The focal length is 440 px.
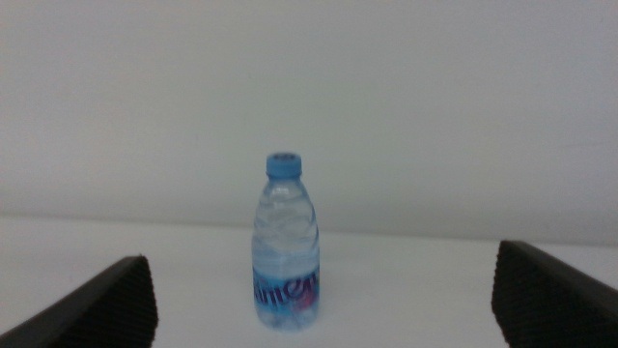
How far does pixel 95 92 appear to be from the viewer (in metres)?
0.606

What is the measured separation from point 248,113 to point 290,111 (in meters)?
0.058

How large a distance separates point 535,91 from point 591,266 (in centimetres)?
22.9

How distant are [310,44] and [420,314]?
349mm

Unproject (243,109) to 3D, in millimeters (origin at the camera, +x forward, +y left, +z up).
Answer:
(600, 80, 91)

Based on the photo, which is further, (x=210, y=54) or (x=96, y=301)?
(x=210, y=54)

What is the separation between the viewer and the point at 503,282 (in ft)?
0.389

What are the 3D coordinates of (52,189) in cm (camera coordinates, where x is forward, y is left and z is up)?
(66.4, 37.7, -2.1)

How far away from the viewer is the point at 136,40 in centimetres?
57.7

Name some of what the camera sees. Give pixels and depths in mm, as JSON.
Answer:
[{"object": "bottle", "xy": [286, 252], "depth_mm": 379}]

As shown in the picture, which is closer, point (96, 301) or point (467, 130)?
point (96, 301)

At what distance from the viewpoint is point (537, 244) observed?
0.602m

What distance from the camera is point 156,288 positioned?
1.559ft

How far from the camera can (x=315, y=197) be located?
2.096 feet

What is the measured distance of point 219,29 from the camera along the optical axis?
564 mm

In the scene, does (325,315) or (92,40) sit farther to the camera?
(92,40)

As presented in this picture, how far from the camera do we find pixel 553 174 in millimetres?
603

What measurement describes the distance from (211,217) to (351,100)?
0.895 ft
